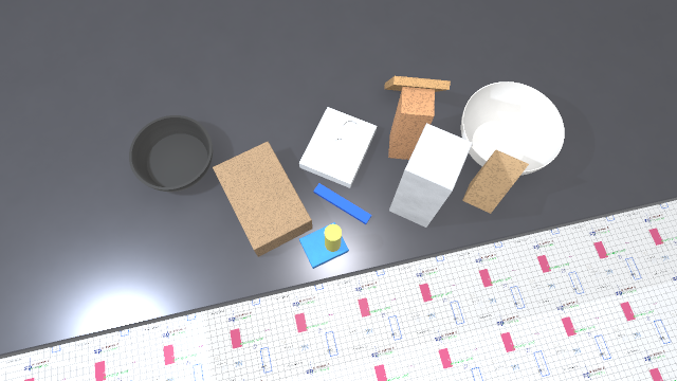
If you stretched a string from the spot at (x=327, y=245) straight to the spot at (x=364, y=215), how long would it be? 8.9 centimeters
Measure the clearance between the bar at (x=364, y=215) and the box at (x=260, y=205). 2.9 centimeters
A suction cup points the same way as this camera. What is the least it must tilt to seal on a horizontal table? 21°
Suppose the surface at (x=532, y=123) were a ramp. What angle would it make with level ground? 54°
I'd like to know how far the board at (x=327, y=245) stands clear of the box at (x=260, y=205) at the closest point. 0.8 centimeters
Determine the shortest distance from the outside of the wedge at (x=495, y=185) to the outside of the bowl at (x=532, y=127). 0.5 centimeters
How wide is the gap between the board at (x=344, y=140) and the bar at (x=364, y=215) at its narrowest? 1.5 centimeters
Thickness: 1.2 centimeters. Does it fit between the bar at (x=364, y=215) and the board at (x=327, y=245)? Yes
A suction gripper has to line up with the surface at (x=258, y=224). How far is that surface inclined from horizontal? 0°
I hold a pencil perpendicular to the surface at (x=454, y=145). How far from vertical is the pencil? 0°
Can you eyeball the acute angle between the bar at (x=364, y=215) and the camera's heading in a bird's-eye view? 60°
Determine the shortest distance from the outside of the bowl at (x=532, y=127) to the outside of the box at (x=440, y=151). 4.6 centimeters
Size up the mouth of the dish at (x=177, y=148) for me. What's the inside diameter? 12.0 centimeters
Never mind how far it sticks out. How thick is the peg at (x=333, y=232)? 2.4 centimeters
